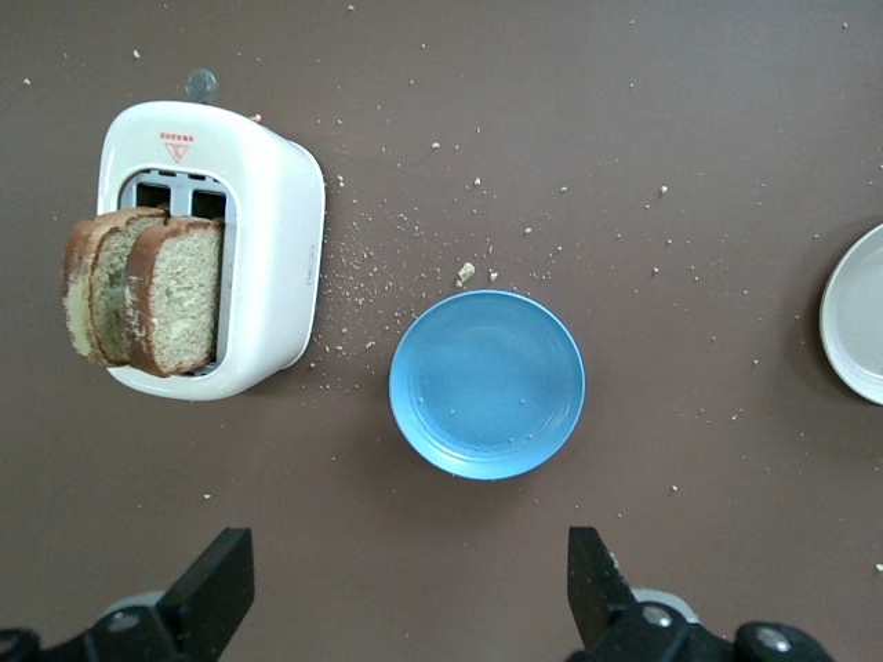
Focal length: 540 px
Q1. If the camera's axes are x forward, y left, z up, what are the coordinates of the white toaster relative to the camera, in centimetres?
A1. (37.9, 17.3, 12.7)

Q2. Where does the bread slice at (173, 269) lie, in centimetres, relative to the point between the gripper's closed fingertips? Use camera axes x forward, y left, z up.
A2. (18.1, 16.7, 10.6)

